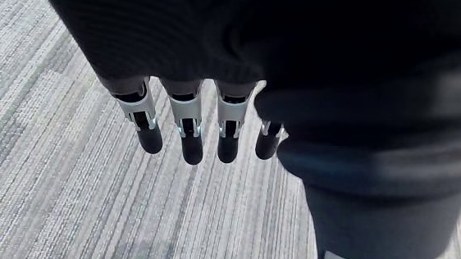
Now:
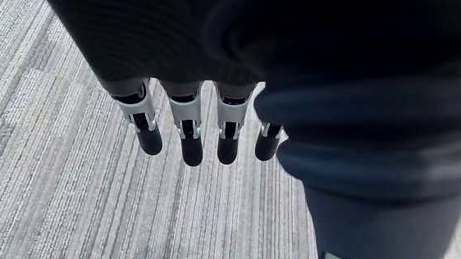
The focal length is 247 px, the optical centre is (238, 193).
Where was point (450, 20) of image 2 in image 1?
on the gripper
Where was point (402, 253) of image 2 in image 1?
on the gripper
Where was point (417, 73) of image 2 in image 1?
on the gripper
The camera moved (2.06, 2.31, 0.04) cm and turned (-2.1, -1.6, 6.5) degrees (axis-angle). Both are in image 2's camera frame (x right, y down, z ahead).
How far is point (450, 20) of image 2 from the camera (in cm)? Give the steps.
Match in image 1: it moves with the camera, so can't triangulate
Depth by eye ≈ 3.8 cm
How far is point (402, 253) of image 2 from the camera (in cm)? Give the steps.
Match in image 1: it moves with the camera, so can't triangulate
Depth by eye ≈ 6.4 cm
